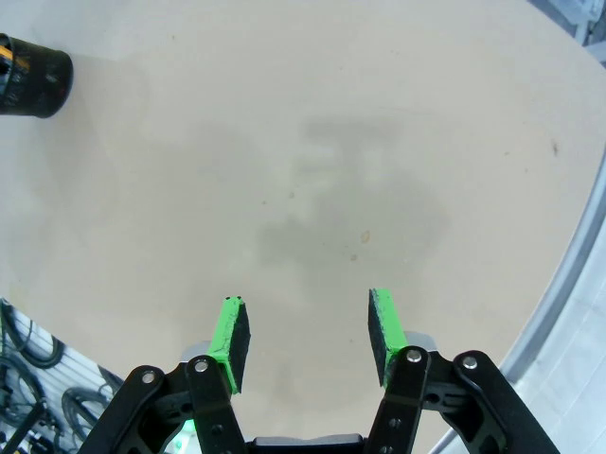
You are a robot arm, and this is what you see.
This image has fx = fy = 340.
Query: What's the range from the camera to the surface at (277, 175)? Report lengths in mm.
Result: 303 millimeters
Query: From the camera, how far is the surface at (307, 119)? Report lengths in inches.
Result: 11.5 inches
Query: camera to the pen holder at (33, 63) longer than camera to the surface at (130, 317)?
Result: no
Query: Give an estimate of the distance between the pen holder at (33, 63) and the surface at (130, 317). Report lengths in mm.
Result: 287 millimeters
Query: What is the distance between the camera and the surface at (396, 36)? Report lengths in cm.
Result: 27.0 centimeters
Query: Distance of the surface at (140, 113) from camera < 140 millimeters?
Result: no
